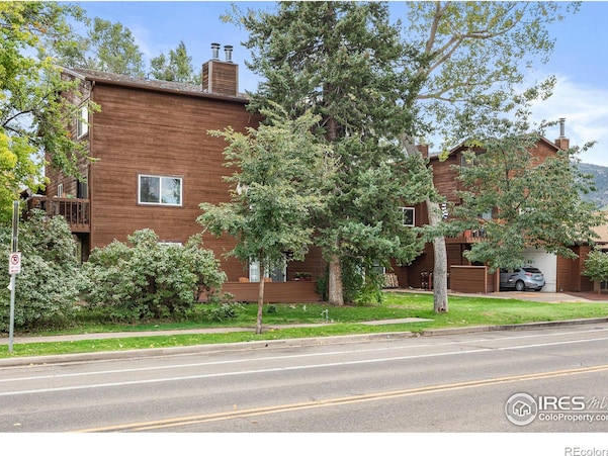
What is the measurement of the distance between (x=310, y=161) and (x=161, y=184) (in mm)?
9163

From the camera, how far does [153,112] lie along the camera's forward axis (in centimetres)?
2498

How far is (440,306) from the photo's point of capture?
22.6 metres

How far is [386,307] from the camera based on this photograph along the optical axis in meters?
24.7

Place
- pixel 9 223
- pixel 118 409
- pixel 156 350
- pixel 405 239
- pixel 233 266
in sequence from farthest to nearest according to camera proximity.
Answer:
1. pixel 233 266
2. pixel 405 239
3. pixel 9 223
4. pixel 156 350
5. pixel 118 409

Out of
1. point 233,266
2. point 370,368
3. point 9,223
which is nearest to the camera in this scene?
point 370,368

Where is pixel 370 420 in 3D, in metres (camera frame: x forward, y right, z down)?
(7.35, 0.79, 2.28)

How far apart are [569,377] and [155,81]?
24429 mm

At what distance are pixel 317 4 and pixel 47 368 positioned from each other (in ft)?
56.3

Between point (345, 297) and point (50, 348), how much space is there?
14.6 m

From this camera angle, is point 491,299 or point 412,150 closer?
point 412,150

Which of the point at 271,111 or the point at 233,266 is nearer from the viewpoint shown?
the point at 271,111

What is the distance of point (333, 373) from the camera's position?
1088 centimetres

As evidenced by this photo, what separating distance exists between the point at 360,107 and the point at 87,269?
1161cm

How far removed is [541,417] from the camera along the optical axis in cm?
751

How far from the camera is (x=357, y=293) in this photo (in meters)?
25.9

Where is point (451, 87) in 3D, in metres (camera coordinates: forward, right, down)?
(24.80, 5.92, -5.64)

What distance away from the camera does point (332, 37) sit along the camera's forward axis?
77.1ft

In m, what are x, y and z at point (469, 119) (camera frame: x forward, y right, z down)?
(22.78, 6.11, -3.99)

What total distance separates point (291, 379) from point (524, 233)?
45.4 feet

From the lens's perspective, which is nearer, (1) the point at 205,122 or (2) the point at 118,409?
(2) the point at 118,409

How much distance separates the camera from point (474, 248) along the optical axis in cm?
2153

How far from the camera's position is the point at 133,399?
28.5 ft
